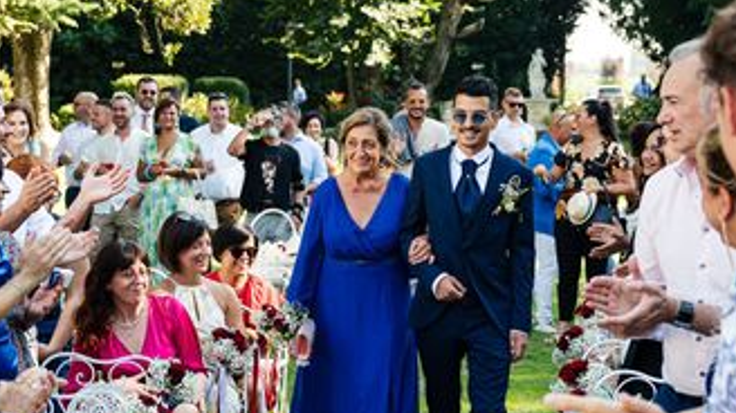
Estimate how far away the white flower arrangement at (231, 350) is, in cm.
779.3
